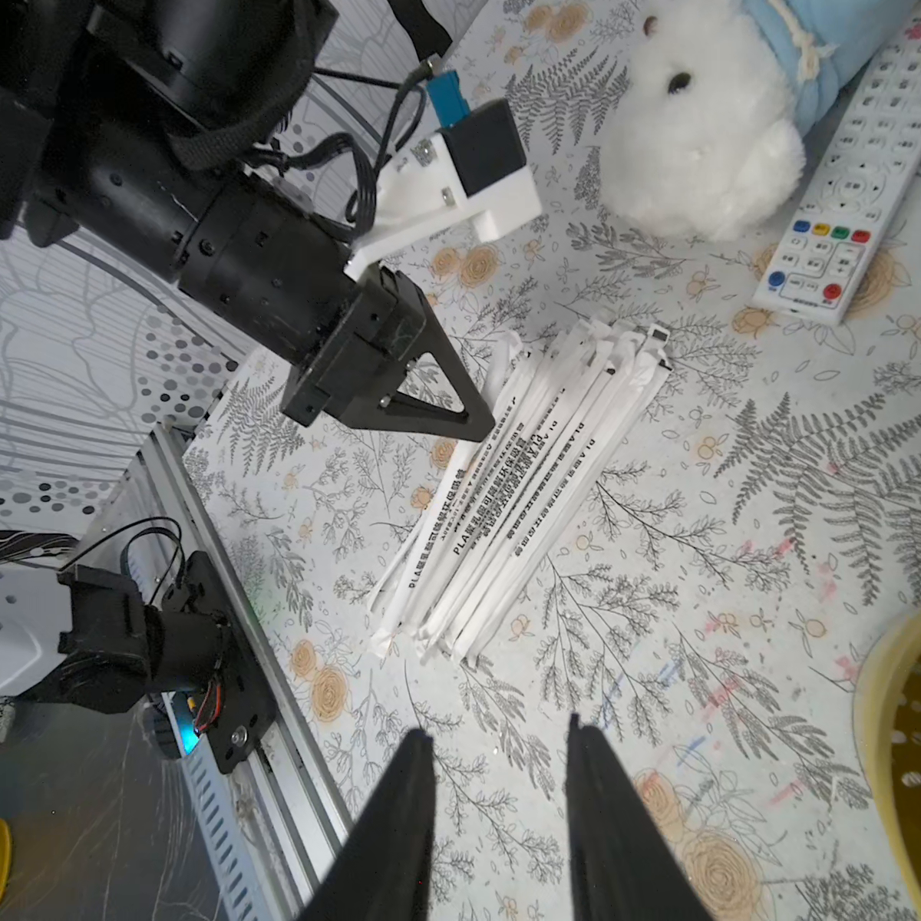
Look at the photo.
Which direction, right or left in the image, do you nudge the long remote @ (915, 74) to move it nearer the soft toy @ (741, 68)?

Left

Which side of the frame, right or left, holds the long remote @ (915, 74)?

Right

In normalised coordinates running from -1 at the left edge to +1 at the right edge, is the soft toy @ (741, 68)'s horizontal coordinate negative or positive?

Positive

